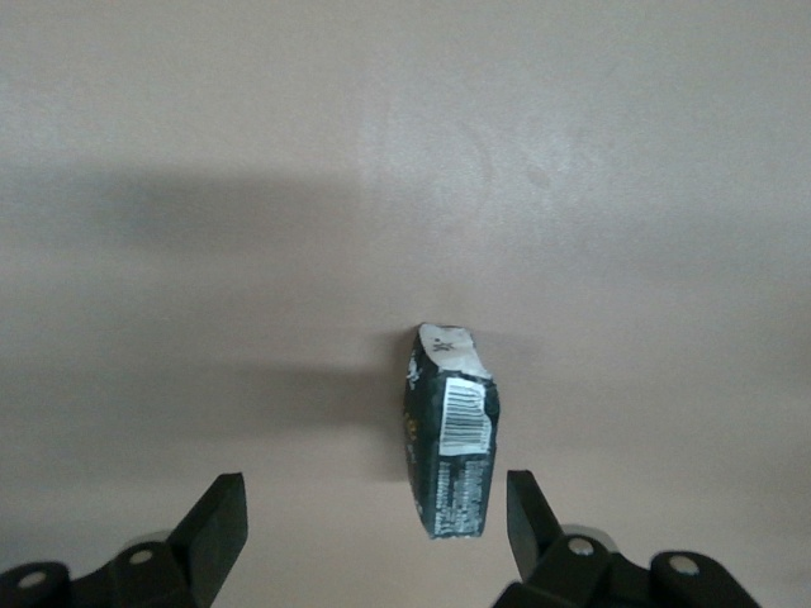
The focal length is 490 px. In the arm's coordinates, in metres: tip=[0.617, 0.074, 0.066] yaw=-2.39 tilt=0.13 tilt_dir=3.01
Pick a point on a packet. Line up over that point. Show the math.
Packet: pixel (450, 443)
Going straight down, the gripper lands at: (372, 404)
Gap right in the image ≈ 0.028 m
Gap up in the image ≈ 0.005 m (measured in the arm's xy plane; from this camera angle, the point appears below the landing spot)
Image right, in the arm's axes = (cos(yaw), sin(yaw)) = (cos(-2.39), sin(-2.39)) = (-0.731, -0.683)
Image up, in the arm's axes = (-sin(yaw), cos(yaw)) = (0.683, -0.731)
Move = gap right · image right + gap up · image up = 0.028 · (-0.731, -0.683) + 0.005 · (0.683, -0.731) = (-0.017, -0.023) m
Target = tip + move = (0.617, 0.074) + (-0.017, -0.023) = (0.600, 0.051) m
Length of the move = √((-0.017)² + (-0.023)²) = 0.029 m
Lined up before the move (within 0.02 m)? 0.029 ≥ 0.02, so no
